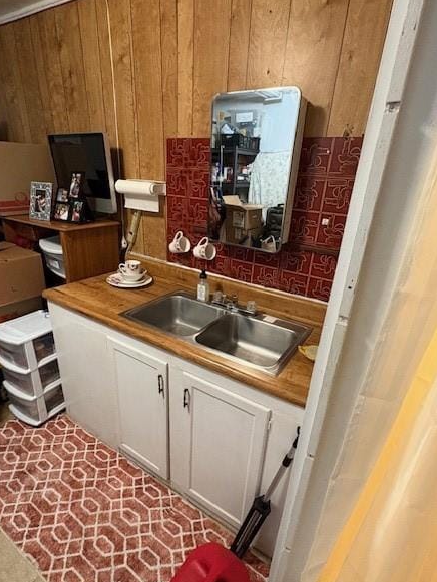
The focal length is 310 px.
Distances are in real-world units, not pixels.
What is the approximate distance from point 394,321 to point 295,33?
1.29m

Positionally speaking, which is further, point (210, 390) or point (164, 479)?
point (164, 479)

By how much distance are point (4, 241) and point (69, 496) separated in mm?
1620

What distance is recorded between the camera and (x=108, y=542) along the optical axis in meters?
1.23

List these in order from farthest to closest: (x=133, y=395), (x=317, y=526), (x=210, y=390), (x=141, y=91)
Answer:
(x=141, y=91) > (x=133, y=395) > (x=210, y=390) > (x=317, y=526)

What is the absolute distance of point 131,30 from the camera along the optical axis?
1.56 meters

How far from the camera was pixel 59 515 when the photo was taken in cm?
131

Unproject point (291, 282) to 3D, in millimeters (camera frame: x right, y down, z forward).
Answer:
(342, -36, 1464)

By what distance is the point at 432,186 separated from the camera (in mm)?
388

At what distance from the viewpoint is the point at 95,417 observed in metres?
1.62

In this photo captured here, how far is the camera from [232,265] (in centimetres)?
161

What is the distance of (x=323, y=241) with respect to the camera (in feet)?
4.42

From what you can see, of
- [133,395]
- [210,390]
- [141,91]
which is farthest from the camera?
[141,91]

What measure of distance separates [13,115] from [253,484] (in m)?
2.75

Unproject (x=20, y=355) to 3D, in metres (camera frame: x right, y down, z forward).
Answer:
(-1.05, 0.34, 1.61)

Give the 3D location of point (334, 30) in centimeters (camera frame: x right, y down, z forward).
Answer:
(42, -94, 115)

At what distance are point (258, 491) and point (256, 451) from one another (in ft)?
0.59

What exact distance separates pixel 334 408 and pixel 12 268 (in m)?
1.87

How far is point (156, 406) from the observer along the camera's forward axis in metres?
1.31

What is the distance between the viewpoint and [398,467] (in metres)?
0.44

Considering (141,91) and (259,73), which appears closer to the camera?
(259,73)

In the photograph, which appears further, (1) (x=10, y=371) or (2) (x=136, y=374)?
(1) (x=10, y=371)

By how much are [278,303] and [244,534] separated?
934 millimetres
